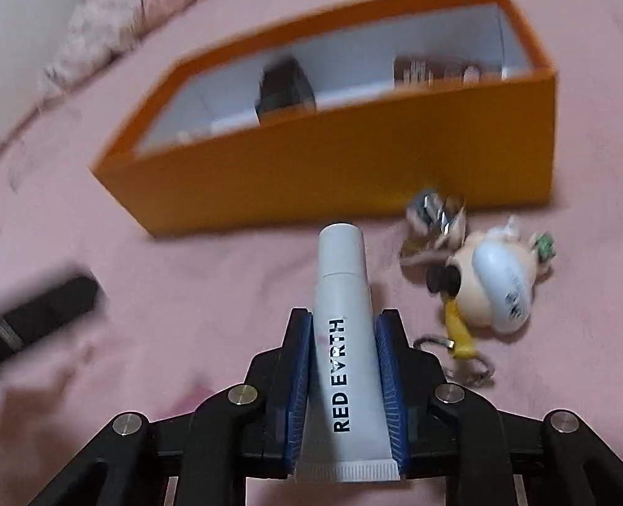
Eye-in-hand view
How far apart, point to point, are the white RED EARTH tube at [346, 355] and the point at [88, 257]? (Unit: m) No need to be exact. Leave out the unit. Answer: 0.26
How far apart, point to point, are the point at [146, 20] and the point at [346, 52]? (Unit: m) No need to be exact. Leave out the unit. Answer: 0.92
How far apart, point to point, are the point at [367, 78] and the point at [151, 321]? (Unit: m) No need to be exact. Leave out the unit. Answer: 0.21
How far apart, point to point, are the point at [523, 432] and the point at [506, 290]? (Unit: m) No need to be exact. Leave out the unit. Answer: 0.06
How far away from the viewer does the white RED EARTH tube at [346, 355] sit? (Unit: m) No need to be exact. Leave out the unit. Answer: 0.10
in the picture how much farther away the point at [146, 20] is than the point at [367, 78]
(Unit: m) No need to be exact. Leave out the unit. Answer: 0.59
